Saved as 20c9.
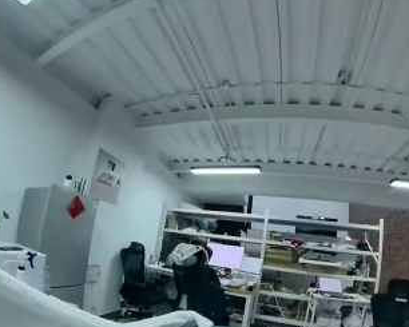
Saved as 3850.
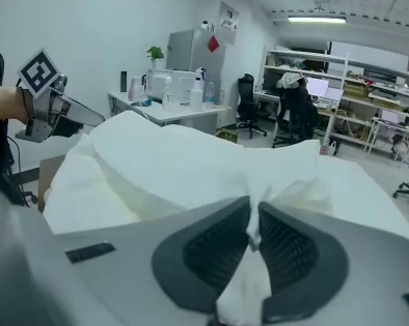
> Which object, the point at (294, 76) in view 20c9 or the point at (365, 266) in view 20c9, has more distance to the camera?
The point at (365, 266) in view 20c9.
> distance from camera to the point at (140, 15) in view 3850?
127 cm.
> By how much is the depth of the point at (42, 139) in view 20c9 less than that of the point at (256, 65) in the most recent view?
120 cm.
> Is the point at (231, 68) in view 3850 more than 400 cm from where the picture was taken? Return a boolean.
False
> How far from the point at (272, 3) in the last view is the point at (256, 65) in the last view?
152 cm.
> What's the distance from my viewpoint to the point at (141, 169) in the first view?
296 cm.
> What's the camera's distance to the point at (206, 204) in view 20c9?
524 cm.
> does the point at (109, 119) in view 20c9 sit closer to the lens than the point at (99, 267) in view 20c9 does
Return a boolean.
False
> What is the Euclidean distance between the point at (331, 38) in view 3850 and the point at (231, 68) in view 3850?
271 cm.
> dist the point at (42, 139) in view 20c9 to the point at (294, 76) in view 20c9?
253 cm.
